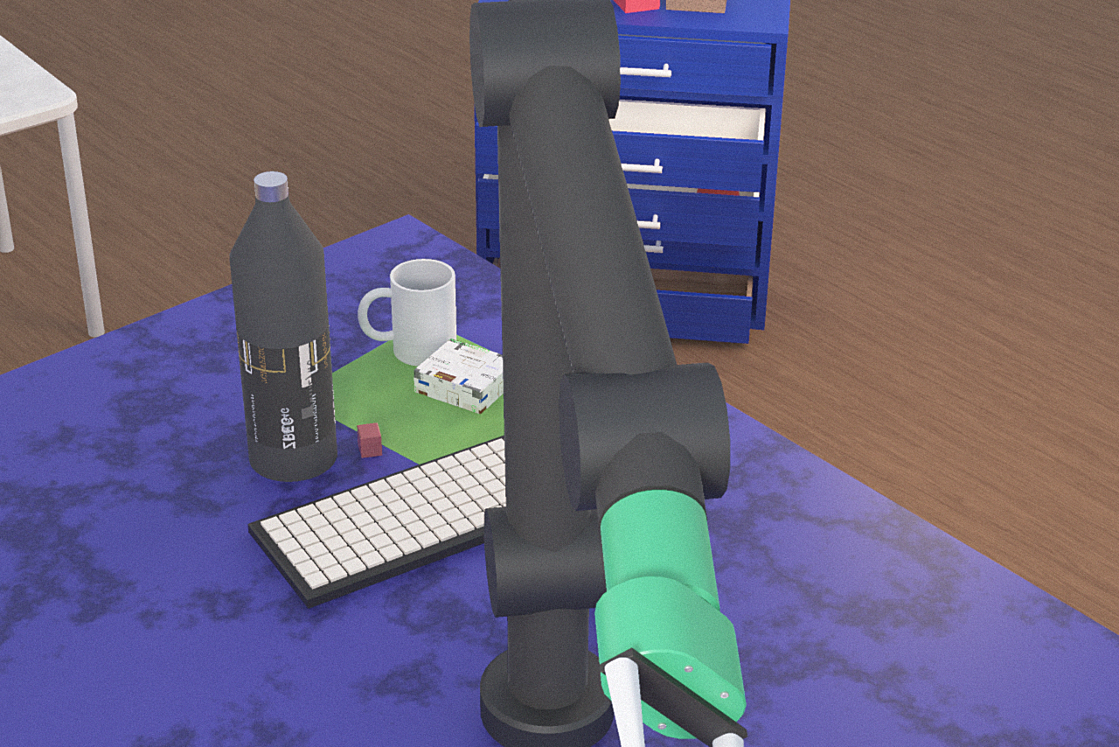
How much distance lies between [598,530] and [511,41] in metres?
0.406

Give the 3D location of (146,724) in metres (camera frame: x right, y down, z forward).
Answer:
(-0.345, 0.293, 1.601)

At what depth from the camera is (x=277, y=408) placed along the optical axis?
1839 mm

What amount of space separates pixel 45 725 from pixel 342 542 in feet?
1.053

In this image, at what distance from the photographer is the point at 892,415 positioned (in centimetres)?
323.7

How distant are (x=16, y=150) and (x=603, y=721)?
9.267 feet

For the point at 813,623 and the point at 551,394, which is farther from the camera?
the point at 813,623

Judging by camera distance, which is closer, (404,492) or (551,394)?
(551,394)

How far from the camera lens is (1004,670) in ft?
5.470

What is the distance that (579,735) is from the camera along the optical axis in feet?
5.127

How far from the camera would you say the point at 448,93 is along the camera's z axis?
4.286m

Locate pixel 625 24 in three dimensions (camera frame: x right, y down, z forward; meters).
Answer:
(0.109, -0.577, 3.174)

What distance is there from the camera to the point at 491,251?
3443 millimetres

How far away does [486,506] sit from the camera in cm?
182.9

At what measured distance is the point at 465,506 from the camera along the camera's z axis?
5.997 feet

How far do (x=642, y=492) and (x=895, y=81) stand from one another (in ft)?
11.093

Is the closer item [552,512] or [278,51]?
[552,512]
